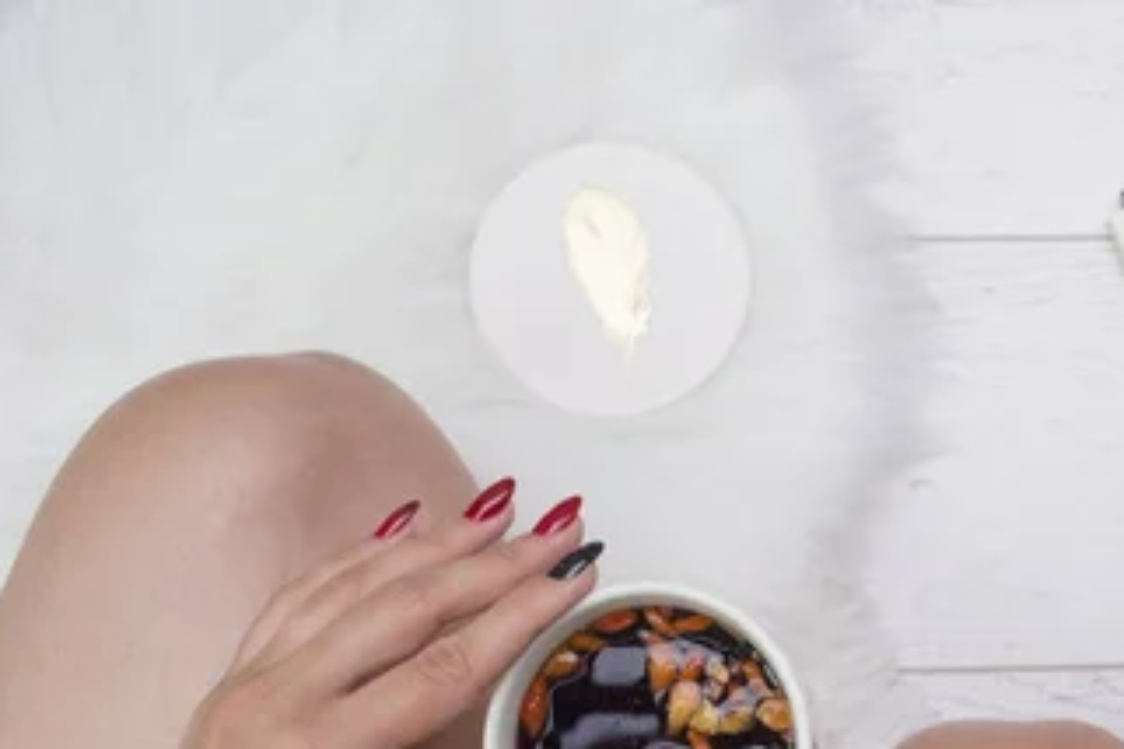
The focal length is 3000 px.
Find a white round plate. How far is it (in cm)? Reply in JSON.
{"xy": [565, 313], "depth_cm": 95.3}
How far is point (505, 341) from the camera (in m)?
0.951
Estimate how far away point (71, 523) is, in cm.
81.6
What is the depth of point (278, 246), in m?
0.952
